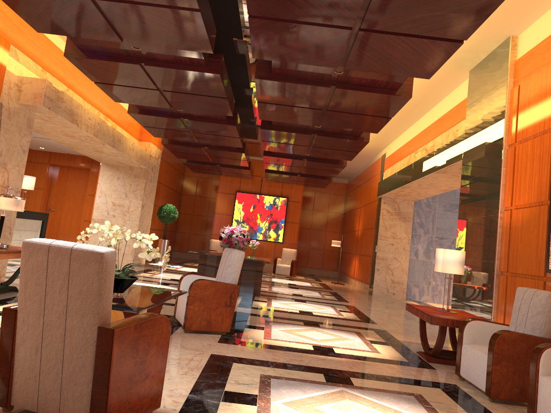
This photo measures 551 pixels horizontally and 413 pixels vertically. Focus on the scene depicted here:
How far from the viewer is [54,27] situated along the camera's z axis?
5.59 metres

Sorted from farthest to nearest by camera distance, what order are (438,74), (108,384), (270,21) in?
(438,74)
(270,21)
(108,384)

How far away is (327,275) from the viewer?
19.9m

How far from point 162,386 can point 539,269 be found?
13.5ft

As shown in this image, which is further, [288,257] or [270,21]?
[288,257]

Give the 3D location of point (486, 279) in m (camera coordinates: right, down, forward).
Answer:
(2.71, 1.19, 6.14)

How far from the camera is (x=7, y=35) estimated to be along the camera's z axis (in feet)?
22.2

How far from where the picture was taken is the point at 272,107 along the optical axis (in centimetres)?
779

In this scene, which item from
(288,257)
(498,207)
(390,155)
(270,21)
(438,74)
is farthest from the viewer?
(288,257)

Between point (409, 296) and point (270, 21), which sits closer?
point (270, 21)

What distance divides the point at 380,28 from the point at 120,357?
148 inches

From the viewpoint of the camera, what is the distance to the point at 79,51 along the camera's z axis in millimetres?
6554

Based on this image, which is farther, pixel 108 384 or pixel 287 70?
pixel 287 70

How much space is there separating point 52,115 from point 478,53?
6745 mm

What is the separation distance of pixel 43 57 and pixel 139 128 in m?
5.53

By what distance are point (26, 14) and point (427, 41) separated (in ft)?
14.3

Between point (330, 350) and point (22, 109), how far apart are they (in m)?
5.85

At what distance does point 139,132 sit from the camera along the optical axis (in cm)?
1337

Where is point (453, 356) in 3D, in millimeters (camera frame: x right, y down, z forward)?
(2035, 1933, 5457)

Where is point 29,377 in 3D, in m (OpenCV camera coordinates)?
(-1.30, 1.01, 2.53)

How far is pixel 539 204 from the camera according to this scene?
17.2ft

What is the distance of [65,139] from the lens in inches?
397

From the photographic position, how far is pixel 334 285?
15.1 metres
